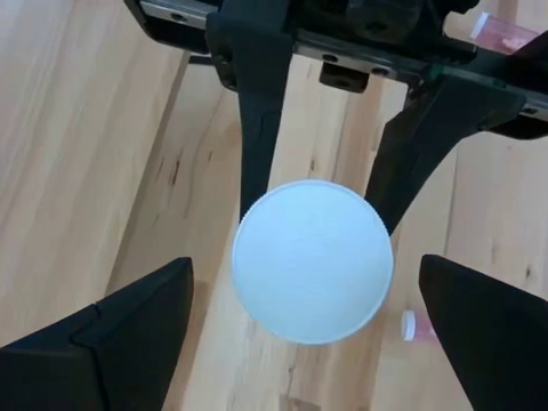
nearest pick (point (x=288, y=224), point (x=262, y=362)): point (x=288, y=224)
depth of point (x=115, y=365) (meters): 0.065
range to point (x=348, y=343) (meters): 0.354
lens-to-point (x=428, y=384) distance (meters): 0.335
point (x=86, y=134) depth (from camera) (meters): 0.283
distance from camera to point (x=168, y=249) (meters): 0.405
